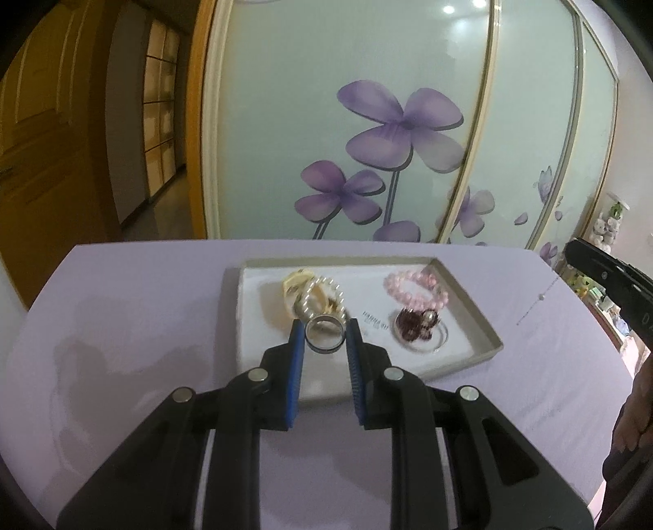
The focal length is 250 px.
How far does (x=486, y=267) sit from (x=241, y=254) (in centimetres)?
46.4

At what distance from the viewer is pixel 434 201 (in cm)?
80.7

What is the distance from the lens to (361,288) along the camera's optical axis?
0.335m

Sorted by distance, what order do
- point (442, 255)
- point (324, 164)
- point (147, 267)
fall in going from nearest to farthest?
1. point (147, 267)
2. point (442, 255)
3. point (324, 164)

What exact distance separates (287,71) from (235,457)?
2.276 feet

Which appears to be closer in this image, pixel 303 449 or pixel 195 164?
pixel 303 449

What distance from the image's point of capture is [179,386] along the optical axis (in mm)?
185

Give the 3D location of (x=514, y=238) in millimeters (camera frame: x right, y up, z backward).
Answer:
(1032, 152, -1077)

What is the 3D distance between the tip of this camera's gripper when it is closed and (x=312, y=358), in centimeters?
12.3

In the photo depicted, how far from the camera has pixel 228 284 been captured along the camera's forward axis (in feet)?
1.007

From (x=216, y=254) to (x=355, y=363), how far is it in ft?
1.059

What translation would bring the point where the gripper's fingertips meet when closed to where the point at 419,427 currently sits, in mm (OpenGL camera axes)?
(25, -8, 77)

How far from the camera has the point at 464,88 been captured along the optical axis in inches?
21.85

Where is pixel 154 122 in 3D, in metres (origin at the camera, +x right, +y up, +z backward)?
(-1.792, 1.512, -1.845)

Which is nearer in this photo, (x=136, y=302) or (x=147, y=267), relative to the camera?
(x=136, y=302)

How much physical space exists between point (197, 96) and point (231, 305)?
1.743ft

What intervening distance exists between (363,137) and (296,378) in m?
0.691

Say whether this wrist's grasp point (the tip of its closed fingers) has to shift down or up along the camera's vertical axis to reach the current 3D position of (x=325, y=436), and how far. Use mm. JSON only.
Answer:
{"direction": "down", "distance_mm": 108}

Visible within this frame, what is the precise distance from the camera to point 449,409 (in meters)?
0.064

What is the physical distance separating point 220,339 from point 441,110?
0.813m

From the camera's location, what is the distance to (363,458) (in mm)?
160

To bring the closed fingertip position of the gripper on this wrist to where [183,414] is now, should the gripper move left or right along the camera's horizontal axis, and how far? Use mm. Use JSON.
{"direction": "left", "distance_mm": 42}

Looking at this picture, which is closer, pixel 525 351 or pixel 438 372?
pixel 438 372

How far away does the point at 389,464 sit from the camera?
0.156 meters

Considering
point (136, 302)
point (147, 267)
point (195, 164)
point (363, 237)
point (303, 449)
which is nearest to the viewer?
point (303, 449)

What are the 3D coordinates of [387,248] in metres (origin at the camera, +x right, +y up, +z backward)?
(0.111, 0.032, -0.437)

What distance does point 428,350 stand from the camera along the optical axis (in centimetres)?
26.0
